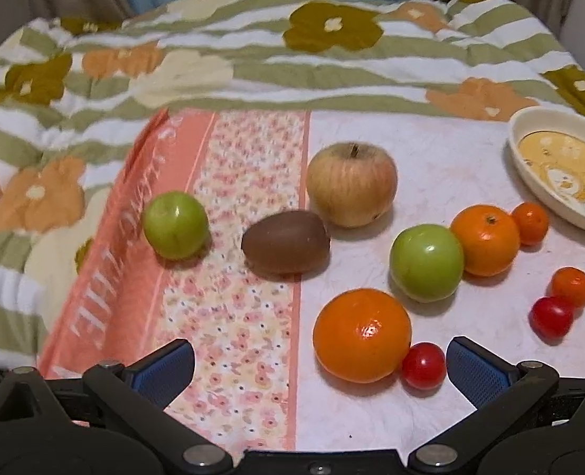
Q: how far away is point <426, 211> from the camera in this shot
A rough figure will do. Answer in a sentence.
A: In this image, the depth of point <426, 211> is roughly 34cm.
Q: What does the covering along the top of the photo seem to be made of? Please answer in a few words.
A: Fabric
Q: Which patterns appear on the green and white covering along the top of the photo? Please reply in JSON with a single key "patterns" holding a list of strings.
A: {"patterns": ["stripes", "flowers"]}
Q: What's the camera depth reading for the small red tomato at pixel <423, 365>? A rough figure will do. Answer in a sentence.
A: The small red tomato at pixel <423, 365> lies at roughly 22cm from the camera.
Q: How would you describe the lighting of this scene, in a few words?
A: Bright and clear
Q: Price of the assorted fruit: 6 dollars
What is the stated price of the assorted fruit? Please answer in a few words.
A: 6 dollars
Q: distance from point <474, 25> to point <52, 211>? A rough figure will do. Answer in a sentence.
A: A straight line from point <474, 25> to point <52, 211> would be 124cm long.
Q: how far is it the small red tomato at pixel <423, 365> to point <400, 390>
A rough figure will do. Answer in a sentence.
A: Measured in 3D, the distance from the small red tomato at pixel <423, 365> to point <400, 390> is 3cm.
